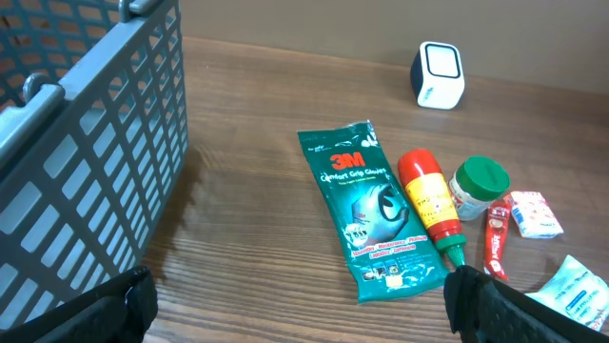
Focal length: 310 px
How is the green lid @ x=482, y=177 positioned relative to the camera? Give its x, y, z in mm, where the axes are x right, y down, z forward.
[245, 7, 426]
Locate the small red packet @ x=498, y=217 in 3D relative to the camera. Output x, y, z in mm, where the axes are x right, y down, z forward.
[298, 70, 476]
pos of the pack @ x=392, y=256 relative to cam, x right, y down, z forward, in mm
[112, 109, 398]
